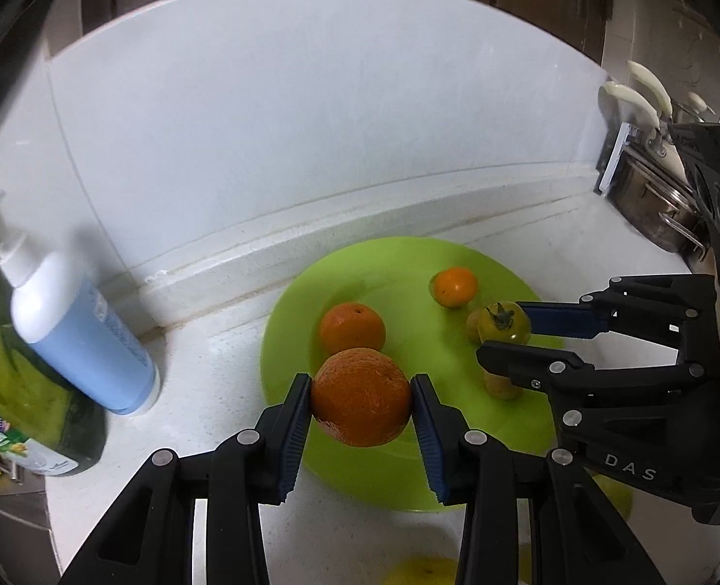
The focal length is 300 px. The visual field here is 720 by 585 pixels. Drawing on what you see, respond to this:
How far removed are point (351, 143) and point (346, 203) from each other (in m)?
0.054

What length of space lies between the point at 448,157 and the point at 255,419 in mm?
280

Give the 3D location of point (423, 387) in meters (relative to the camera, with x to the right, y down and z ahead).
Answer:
(0.023, 0.034, 0.102)

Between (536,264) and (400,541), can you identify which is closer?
(400,541)

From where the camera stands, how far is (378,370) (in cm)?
10.3

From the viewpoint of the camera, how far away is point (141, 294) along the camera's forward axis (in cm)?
19.4

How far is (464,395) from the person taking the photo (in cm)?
18.0

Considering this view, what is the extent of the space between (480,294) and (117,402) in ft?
0.947

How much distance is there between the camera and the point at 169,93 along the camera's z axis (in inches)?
4.89

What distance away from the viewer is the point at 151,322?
0.695 feet

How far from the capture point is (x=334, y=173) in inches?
8.90

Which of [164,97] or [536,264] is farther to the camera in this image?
[536,264]

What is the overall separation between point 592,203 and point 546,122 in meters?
0.224

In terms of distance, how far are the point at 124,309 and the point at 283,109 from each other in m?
0.199

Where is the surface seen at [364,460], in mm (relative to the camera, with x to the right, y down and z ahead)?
(3, 92, 146)

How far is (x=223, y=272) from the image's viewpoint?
222 millimetres

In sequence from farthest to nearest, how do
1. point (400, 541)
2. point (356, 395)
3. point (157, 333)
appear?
point (157, 333) > point (400, 541) > point (356, 395)

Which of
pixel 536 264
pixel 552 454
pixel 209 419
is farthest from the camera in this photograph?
pixel 536 264

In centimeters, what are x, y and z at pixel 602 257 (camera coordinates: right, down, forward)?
(31.6, -5.0, 29.3)

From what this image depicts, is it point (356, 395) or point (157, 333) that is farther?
point (157, 333)

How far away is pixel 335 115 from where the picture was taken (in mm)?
191

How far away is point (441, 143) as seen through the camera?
0.815 ft

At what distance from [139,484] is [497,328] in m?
0.155
